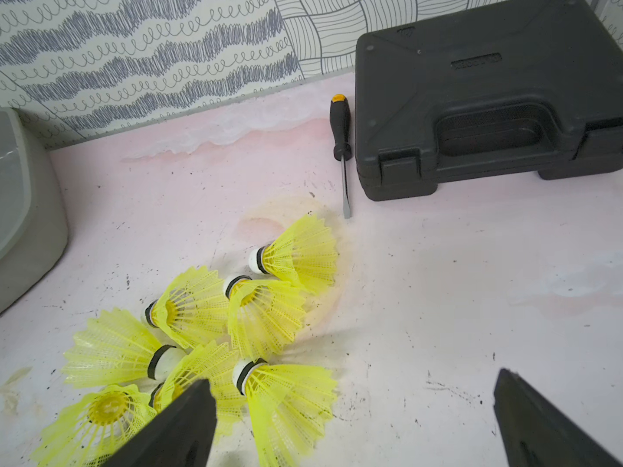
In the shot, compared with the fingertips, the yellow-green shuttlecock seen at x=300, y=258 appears higher.
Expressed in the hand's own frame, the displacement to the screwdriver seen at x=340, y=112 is 2 cm to the left, 5 cm up and 30 cm forward.
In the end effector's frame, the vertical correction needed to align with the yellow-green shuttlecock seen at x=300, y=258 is 4 cm down.
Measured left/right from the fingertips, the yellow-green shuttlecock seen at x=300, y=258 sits 4 cm to the left.
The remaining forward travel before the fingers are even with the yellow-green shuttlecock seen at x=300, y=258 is 14 cm.
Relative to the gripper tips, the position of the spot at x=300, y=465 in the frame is lower.
